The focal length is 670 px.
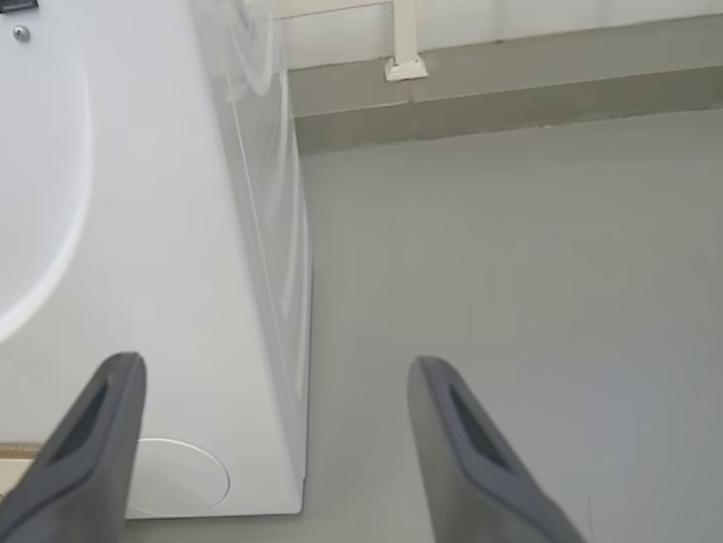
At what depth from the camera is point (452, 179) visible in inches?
40.61

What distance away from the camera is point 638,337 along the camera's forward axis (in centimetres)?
73.0

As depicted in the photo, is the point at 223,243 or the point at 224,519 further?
the point at 224,519

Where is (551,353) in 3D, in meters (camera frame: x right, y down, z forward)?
(0.192, 0.085, 0.724)

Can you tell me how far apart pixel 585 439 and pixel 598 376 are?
8.0cm

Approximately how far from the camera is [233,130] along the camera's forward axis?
1.278ft

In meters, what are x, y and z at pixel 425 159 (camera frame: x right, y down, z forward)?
(0.099, -0.177, 1.087)

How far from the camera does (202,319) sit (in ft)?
1.42

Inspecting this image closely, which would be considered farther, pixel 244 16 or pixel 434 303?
pixel 434 303

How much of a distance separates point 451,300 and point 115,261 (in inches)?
18.71

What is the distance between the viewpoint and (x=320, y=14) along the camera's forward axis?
3.576 ft

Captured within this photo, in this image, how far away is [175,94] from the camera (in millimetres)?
343

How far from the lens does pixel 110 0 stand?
312mm

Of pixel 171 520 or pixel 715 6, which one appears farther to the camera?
pixel 715 6

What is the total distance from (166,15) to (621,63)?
0.98 meters

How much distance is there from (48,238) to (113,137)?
4.03 inches

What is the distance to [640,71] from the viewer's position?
1.10 metres

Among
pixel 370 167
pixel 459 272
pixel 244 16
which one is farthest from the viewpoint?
pixel 370 167

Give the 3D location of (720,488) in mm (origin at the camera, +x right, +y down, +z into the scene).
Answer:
(289, 176, 586)

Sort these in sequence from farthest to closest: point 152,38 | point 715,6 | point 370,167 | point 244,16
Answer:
point 715,6
point 370,167
point 244,16
point 152,38

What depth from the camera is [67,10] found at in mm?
328

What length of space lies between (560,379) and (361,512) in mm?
245

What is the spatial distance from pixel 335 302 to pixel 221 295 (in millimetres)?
398
